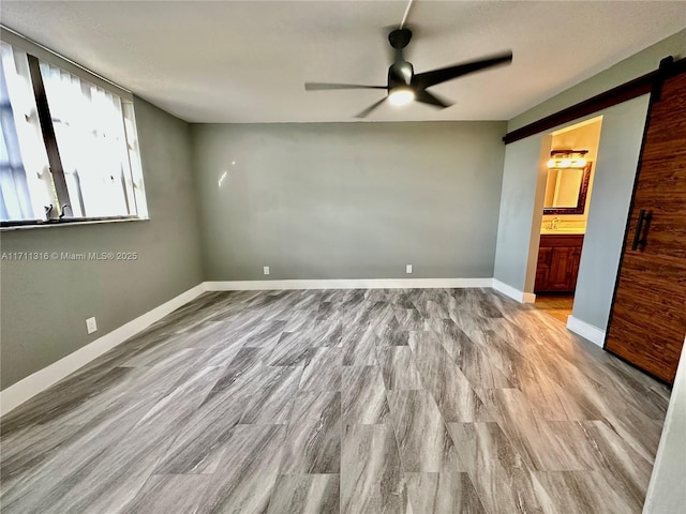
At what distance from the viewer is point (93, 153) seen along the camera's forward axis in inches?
97.6

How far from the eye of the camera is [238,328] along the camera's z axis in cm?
298

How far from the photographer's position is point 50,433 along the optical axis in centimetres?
161

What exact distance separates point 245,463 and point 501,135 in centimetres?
487

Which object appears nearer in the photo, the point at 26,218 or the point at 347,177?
the point at 26,218

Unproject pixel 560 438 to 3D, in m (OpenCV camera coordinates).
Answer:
(1.26, 1.05, 1.53)

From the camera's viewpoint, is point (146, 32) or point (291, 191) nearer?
point (146, 32)

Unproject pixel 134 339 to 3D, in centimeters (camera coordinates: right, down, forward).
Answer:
(-216, 86, 274)

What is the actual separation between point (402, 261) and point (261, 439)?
3.27 metres

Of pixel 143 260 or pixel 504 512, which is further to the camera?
pixel 143 260

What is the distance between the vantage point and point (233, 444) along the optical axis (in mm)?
1522

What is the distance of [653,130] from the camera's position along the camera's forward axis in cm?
210

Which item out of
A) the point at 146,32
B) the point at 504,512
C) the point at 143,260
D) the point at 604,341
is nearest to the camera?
the point at 504,512

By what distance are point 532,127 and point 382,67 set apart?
2.31m

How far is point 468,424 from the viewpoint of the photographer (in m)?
1.64

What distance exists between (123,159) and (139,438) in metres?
2.72

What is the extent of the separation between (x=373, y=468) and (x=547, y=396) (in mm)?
1381

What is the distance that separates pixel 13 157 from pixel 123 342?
177 centimetres

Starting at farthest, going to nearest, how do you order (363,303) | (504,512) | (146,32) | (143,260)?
(363,303) > (143,260) > (146,32) > (504,512)

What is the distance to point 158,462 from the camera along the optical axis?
1.42m

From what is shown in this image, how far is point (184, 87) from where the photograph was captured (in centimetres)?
271

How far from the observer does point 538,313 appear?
131 inches

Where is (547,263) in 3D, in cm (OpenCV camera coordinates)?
(297, 10, 385)
